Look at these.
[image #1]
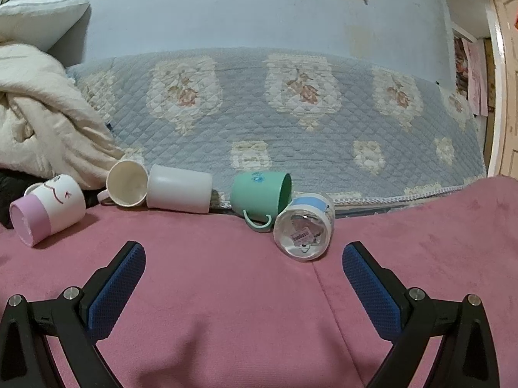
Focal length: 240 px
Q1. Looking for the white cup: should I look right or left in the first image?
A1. Left

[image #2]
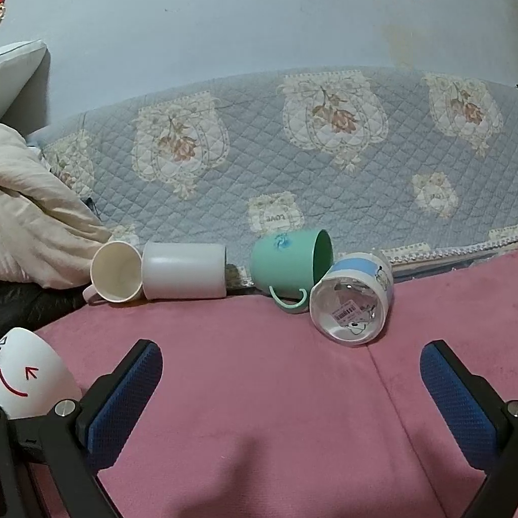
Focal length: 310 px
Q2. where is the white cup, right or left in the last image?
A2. Left

